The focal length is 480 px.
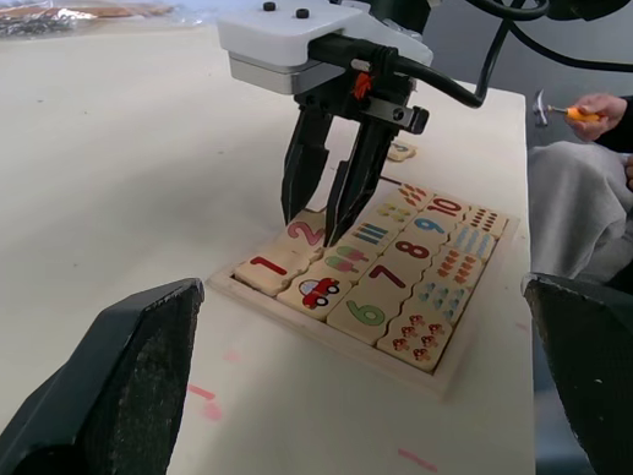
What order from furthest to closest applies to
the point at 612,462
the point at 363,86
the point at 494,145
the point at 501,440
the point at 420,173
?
the point at 494,145
the point at 420,173
the point at 363,86
the point at 501,440
the point at 612,462

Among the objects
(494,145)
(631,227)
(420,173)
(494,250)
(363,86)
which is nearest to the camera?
(363,86)

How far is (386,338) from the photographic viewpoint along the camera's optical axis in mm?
234

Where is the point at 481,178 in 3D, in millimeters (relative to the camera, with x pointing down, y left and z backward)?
(-53, -147, -430)

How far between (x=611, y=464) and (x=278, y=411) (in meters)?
0.140

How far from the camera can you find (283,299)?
250mm

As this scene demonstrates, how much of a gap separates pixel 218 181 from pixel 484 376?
0.733ft

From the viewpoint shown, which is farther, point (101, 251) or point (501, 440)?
point (101, 251)

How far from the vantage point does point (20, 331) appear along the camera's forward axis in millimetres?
211

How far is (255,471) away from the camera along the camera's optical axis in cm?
17.2

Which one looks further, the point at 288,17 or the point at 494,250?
the point at 494,250

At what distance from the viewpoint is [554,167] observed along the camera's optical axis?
83.6 cm

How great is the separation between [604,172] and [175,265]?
814mm

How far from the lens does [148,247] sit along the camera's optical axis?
0.902 feet

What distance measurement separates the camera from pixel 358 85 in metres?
0.236

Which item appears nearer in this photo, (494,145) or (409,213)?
(409,213)

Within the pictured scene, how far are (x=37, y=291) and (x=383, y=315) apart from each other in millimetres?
170

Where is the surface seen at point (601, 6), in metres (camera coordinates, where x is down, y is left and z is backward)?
(-0.134, -0.166, -0.279)

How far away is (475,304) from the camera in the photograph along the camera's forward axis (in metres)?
0.269

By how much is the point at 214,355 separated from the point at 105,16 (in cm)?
66.6

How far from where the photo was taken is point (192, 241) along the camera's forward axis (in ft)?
0.940

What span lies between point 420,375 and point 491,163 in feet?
1.001

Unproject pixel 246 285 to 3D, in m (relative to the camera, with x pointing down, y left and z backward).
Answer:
(0.025, 0.037, -0.257)
